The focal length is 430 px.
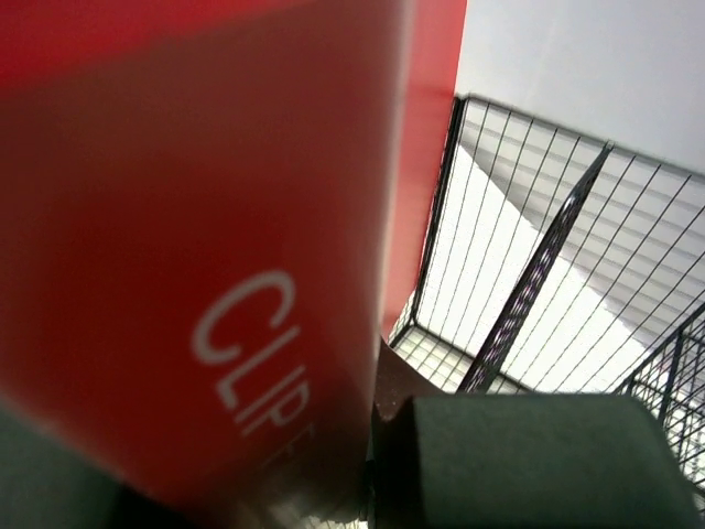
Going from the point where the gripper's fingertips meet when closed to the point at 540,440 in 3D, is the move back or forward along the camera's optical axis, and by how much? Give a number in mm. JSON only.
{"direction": "back", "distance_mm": 118}

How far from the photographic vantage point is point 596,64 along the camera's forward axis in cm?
42.9

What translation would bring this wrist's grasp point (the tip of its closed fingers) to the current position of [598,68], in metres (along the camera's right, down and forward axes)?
(0.252, -0.219, 0.278)

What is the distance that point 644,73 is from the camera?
1.254 ft

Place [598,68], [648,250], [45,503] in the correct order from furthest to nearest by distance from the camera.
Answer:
[598,68] → [648,250] → [45,503]

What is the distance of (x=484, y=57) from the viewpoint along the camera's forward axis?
0.600 metres

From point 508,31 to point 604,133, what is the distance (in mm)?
203

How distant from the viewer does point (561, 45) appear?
0.466 m

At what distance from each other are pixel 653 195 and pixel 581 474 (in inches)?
17.67

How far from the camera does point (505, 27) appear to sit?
21.48 inches

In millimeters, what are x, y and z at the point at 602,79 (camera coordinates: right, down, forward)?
(249, -191, 427)

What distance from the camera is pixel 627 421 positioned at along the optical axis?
0.033 meters

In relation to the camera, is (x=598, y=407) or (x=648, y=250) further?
(x=648, y=250)

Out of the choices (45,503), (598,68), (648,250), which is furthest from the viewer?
(598,68)

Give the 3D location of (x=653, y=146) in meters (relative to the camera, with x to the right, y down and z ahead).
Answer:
(0.273, -0.113, 0.387)

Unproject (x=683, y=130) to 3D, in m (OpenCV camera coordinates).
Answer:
(0.280, -0.119, 0.361)

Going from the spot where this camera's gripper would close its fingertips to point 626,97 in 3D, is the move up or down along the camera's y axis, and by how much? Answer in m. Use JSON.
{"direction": "up", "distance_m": 0.181}

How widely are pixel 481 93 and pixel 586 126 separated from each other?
0.675 feet

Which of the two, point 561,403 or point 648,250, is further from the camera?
point 648,250

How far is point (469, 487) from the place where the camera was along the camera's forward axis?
3.0 centimetres

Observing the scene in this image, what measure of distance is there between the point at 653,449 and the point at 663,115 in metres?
0.451

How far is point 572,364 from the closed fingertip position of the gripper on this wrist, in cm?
35.4

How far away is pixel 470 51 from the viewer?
0.625 metres

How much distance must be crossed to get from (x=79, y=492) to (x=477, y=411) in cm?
2.9

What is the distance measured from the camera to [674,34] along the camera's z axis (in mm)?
353

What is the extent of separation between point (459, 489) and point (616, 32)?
0.503 m

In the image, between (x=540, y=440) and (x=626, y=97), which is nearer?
(x=540, y=440)
